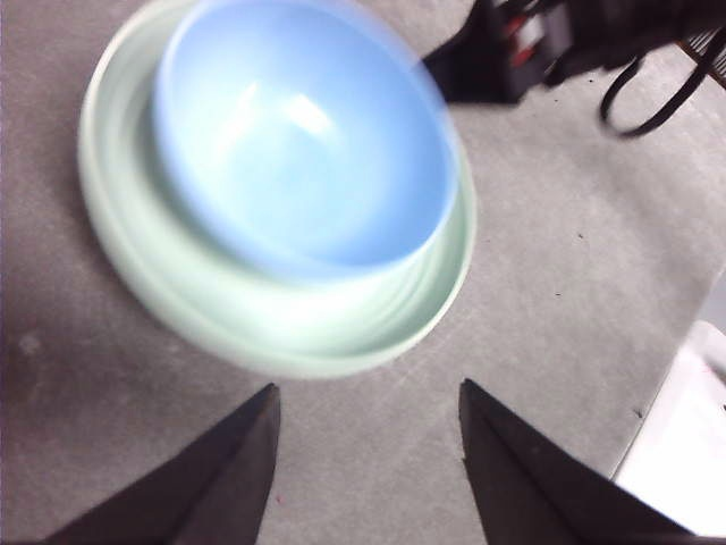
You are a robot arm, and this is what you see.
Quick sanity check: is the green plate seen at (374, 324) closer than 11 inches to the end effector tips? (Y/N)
Y

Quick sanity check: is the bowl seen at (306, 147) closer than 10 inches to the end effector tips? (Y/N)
Y

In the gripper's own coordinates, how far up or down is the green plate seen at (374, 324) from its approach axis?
down 2.6 inches

